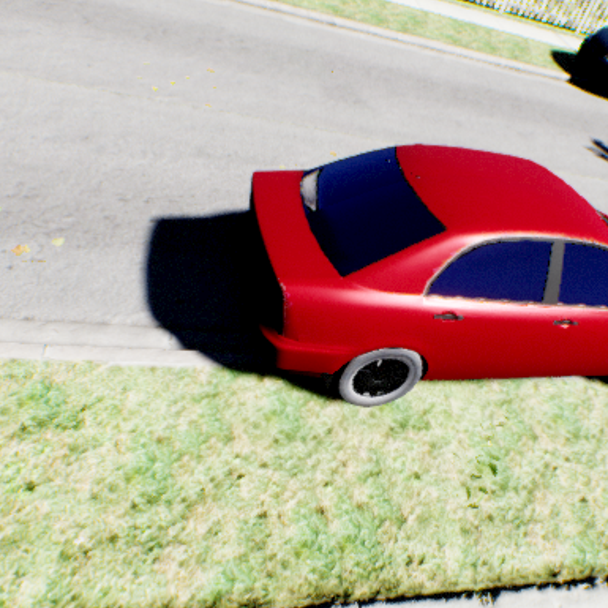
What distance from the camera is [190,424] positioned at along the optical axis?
3844 millimetres

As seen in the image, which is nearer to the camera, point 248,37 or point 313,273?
point 313,273

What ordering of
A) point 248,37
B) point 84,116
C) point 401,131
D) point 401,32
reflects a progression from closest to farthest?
point 84,116 → point 401,131 → point 248,37 → point 401,32

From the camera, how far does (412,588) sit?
3129 millimetres

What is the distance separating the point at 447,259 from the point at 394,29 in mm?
9564

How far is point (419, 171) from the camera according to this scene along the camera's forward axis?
13.3 feet

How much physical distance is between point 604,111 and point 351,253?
10525mm

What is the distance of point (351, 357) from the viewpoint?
3736 mm

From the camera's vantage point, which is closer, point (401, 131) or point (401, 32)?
point (401, 131)

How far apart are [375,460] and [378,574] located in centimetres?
89

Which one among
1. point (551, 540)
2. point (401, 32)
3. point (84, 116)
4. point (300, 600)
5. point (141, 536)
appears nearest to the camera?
point (300, 600)

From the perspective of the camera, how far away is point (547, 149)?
9.03 metres

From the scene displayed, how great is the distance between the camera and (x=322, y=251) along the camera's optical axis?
12.2 ft

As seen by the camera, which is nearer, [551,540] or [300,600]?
[300,600]

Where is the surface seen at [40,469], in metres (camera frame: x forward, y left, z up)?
(3.44, 1.71, -1.11)

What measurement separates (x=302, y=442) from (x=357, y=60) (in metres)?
8.33

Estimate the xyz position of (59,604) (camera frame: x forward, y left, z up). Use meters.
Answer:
(2.87, 1.39, -1.73)

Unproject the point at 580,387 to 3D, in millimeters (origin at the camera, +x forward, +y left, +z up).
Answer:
(4761, -2816, -847)

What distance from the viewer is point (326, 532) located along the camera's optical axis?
3347 millimetres

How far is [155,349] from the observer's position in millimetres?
4313

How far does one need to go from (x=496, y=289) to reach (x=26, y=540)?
3536mm

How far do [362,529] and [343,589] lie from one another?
0.44m

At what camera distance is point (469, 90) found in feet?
33.5
